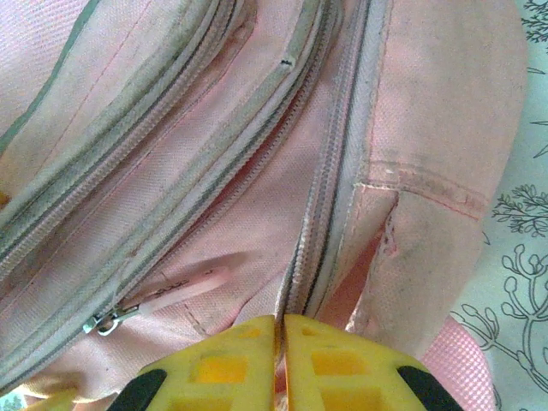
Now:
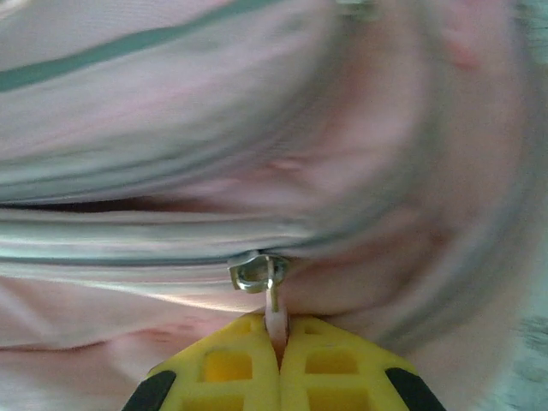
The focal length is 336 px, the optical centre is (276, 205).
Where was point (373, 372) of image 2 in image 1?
on the gripper
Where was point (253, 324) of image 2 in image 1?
on the gripper
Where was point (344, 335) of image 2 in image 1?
on the gripper
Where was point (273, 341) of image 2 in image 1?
on the gripper
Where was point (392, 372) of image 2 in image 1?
on the gripper
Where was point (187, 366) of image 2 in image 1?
on the gripper
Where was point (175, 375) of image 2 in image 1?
on the gripper
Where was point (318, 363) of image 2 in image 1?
on the gripper
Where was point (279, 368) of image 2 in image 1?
on the gripper
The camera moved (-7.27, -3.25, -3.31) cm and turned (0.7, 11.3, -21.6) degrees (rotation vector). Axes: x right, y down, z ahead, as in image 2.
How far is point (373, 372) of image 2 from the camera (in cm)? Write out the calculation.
In image 1: it moves with the camera, so can't triangulate
Estimated depth ≈ 6.2 cm
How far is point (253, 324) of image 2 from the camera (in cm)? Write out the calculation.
In image 1: it moves with the camera, so can't triangulate
Estimated depth ≈ 8.3 cm
